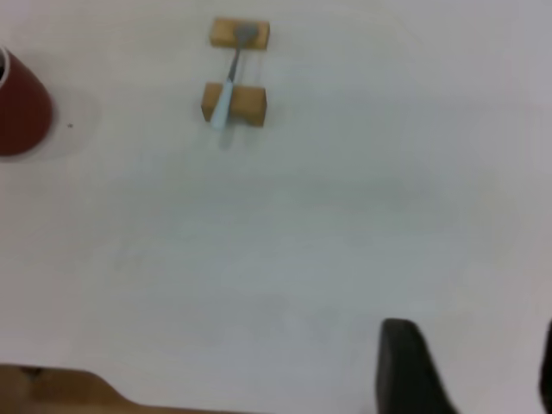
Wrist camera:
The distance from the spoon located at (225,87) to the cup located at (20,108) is 19.7 centimetres.
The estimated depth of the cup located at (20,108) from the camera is 50.7 centimetres.
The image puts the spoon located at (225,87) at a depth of 52.5 centimetres.
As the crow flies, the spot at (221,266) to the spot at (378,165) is 18.3 centimetres.
